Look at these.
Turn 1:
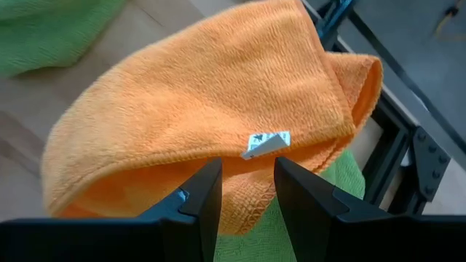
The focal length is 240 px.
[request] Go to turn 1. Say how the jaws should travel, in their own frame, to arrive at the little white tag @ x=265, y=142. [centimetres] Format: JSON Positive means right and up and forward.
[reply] {"right_cm": 0.6, "up_cm": 0.9, "forward_cm": 1.1}
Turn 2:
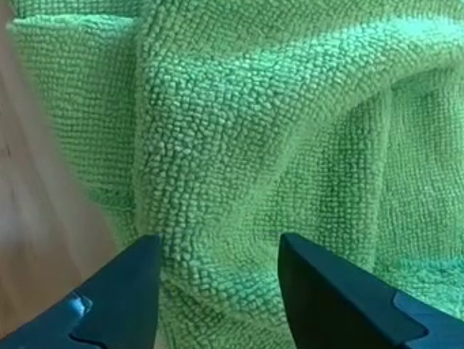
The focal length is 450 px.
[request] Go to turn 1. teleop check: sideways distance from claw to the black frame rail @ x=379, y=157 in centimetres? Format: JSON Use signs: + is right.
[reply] {"right_cm": 14.8}
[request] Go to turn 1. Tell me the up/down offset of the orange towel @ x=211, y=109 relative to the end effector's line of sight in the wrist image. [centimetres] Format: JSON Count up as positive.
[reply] {"up_cm": 1.8}
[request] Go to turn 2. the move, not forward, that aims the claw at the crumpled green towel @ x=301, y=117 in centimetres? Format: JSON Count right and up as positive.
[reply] {"right_cm": 1.9, "up_cm": 3.1}
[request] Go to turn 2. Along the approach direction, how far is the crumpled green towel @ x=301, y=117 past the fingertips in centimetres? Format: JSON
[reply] {"answer_cm": 2.0}
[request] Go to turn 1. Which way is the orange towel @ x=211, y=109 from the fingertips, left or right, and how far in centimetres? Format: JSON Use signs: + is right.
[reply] {"right_cm": -2.2}
